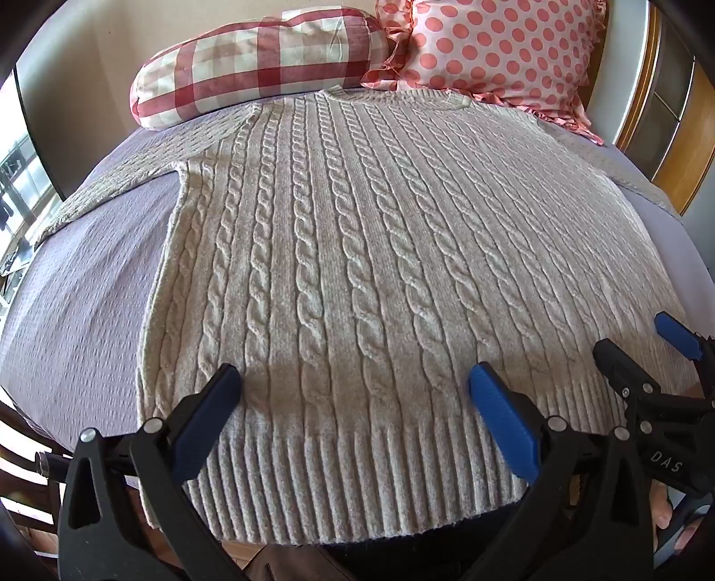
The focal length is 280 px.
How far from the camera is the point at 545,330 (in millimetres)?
119

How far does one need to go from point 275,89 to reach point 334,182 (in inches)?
11.00

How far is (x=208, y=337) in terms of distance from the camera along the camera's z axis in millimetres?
117

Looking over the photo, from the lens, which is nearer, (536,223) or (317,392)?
(317,392)

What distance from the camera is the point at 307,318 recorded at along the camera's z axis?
123mm

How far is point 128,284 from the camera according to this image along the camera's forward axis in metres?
0.141

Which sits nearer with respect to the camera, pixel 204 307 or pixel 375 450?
pixel 375 450

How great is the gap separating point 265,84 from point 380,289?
374 mm

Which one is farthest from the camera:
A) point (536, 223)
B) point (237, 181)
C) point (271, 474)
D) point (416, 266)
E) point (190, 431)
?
point (237, 181)

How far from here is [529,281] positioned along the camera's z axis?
13.6cm

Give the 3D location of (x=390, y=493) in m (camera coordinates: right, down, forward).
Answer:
(0.013, 0.076, 0.082)

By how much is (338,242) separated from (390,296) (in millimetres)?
44

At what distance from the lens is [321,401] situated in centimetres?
10.3

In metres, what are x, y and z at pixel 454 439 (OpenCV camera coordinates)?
(0.040, 0.059, 0.093)

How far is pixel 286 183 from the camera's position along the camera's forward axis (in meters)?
0.183

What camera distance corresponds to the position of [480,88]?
1.126ft
